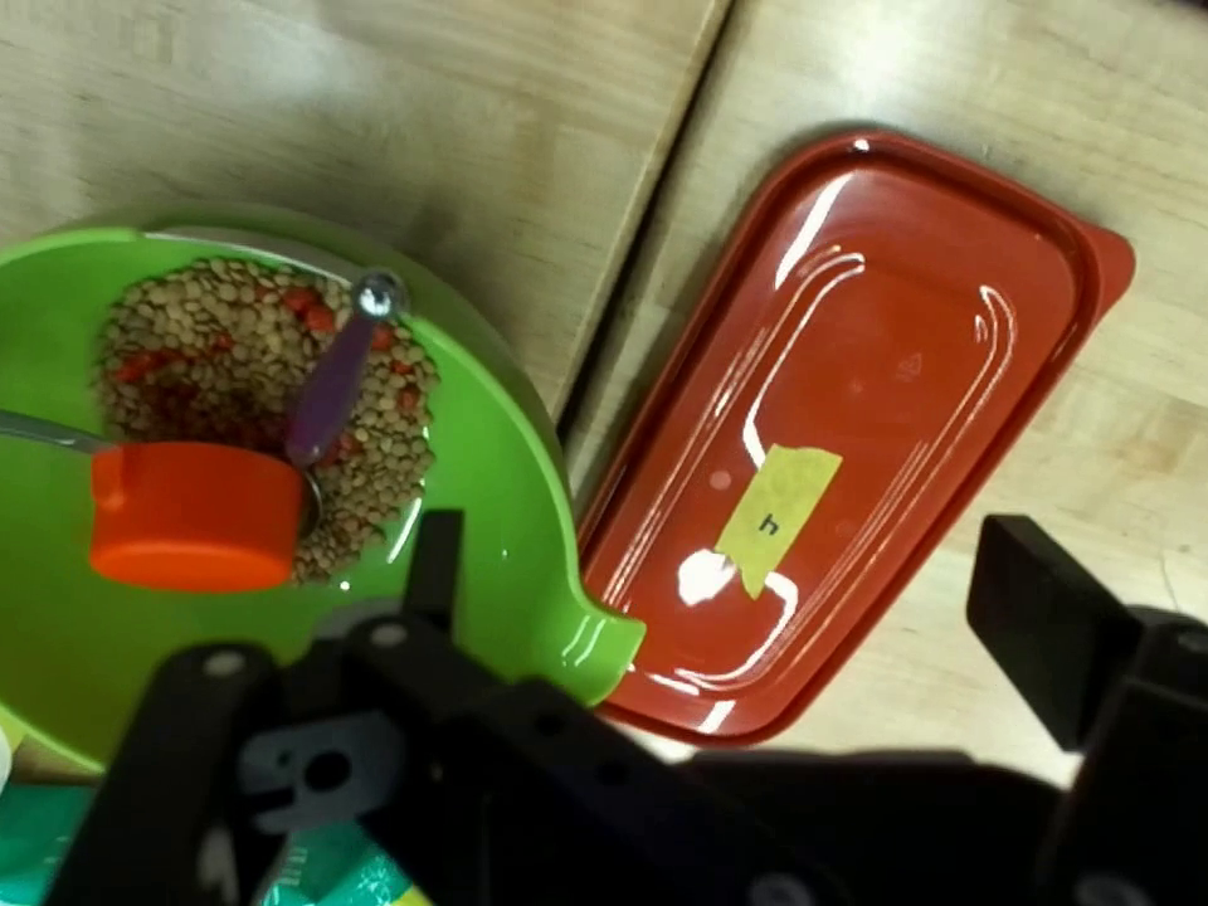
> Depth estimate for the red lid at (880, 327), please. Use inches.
Roughly 11.5 inches from the viewpoint.
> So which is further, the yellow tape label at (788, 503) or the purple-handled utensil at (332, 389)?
The yellow tape label, by depth.
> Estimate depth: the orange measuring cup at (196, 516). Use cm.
Estimated at 27.7 centimeters.
